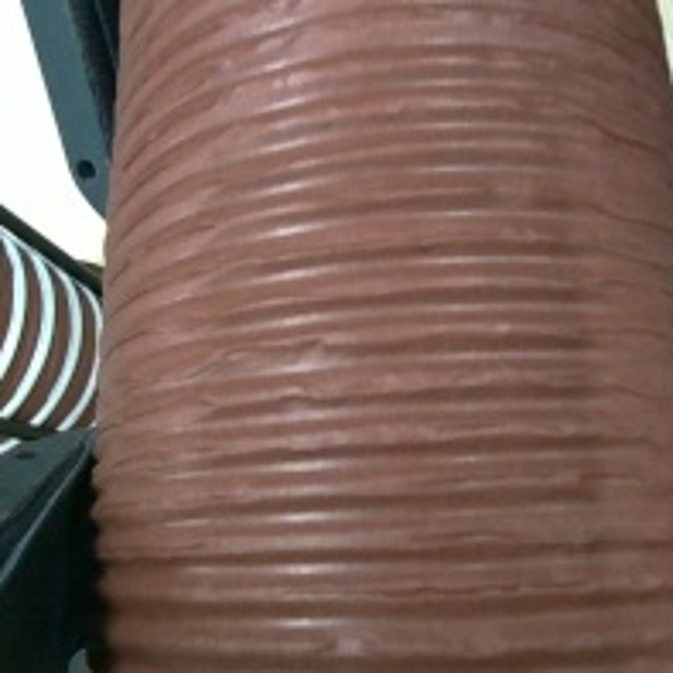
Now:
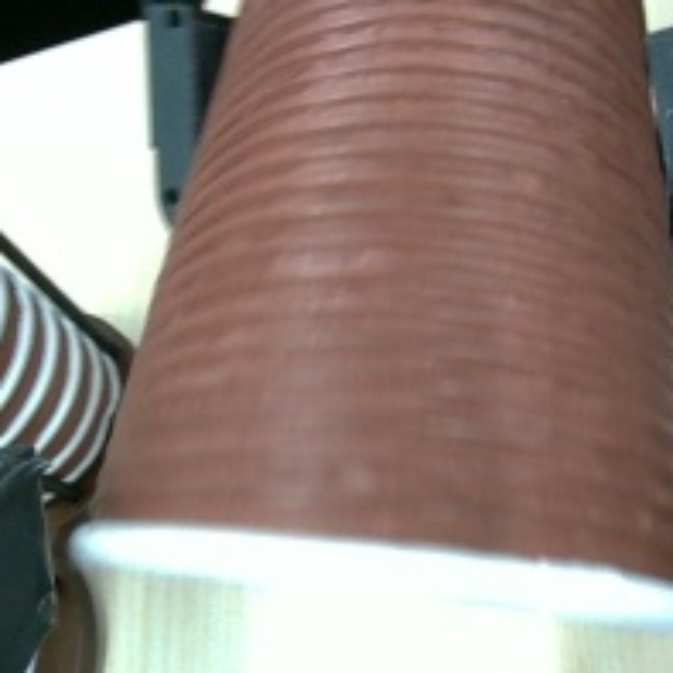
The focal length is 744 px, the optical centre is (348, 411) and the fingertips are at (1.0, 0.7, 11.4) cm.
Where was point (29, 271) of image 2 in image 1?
[14, 227]
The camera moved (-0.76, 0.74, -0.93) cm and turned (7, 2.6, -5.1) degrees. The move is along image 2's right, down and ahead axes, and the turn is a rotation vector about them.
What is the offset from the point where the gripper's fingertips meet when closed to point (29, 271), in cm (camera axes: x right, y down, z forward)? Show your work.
Same point in image 1: (14, 227)
Lens distortion: small
With the camera's turn undone = (14, 227) rotated by (-7, -2.6, 5.1) degrees = (-5, 288)
Parallax in x = -5 - 29 = -34 px
Pixels from centre = -5 - 348 = -353 px
Depth = (focal length * move right - pixels from centre * move ahead) / parallax = (744 * (-0.76) - (-353) * (-0.93)) / (-34) = (-565.44 - 328.29) / (-34) = -893.73 / (-34) = 26.3 cm
Right of the camera = (x - centre x) * depth / focal length = (29 - 348) * 26.3 / 744 = -11.3 cm
Down from the camera = (y - centre y) * depth / focal length = (271 - 411) * 26.3 / 744 = -4.9 cm
From the fingertips = (right, down, depth) - fingertips = (-11.3, -4.9, 26.3) - (1.0, 0.7, 11.4) = (-12.3, -5.6, 14.9) cm
Between the fingers? no
